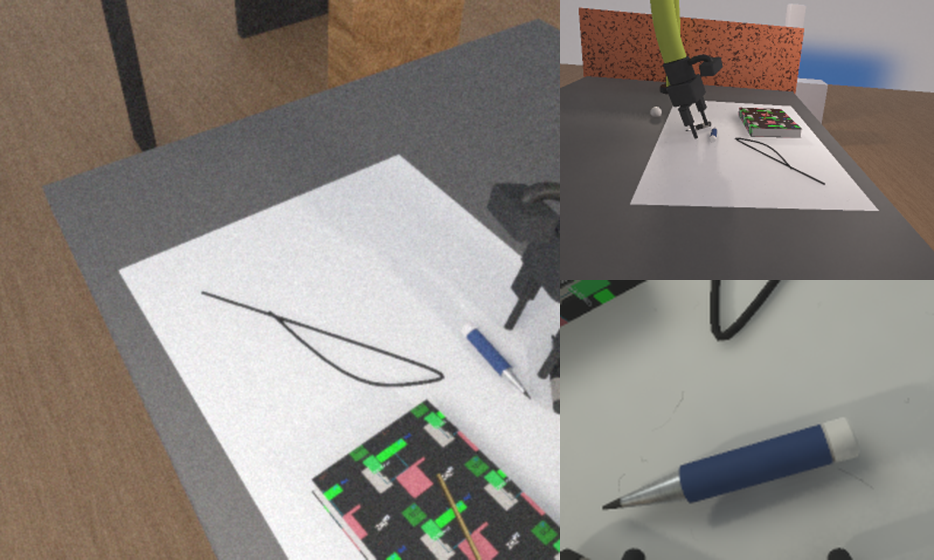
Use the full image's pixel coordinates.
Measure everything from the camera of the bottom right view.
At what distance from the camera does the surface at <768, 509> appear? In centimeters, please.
14.5cm
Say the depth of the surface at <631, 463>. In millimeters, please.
154mm
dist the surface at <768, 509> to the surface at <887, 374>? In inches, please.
2.5in
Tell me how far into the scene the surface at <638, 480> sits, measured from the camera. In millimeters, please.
153mm
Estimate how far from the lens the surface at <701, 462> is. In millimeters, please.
139mm
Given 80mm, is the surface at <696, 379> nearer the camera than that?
no
